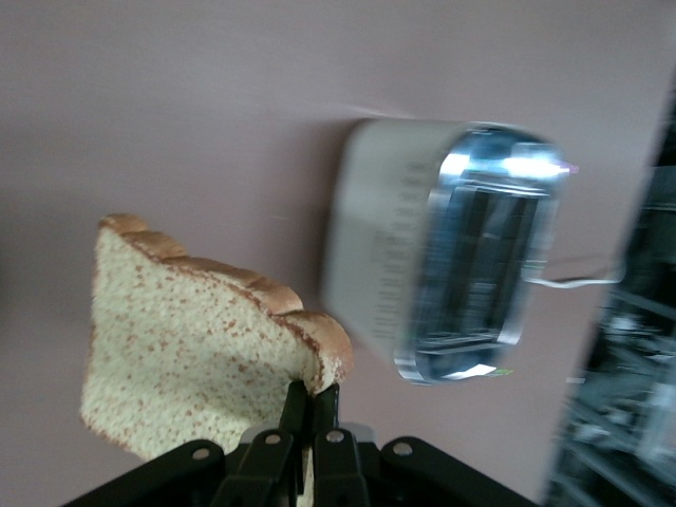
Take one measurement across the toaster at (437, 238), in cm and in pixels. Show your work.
Actual size ≈ 23.1 cm
Edges: (403, 376), (466, 122)
Apparent size = √((466 - 403)² + (376 - 122)²) = 262 px
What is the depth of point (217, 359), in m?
0.165
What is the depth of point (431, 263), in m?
0.340
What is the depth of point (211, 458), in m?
0.107
